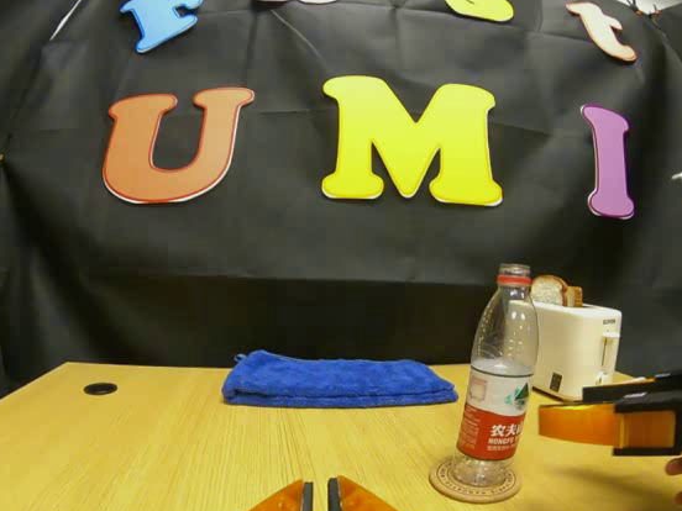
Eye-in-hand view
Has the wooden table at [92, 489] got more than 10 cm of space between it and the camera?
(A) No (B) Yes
B
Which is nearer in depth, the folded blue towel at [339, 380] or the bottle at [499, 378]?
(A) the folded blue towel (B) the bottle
B
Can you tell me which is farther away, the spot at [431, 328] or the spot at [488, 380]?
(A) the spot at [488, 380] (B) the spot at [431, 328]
B
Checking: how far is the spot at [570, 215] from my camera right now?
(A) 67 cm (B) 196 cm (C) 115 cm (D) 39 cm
A
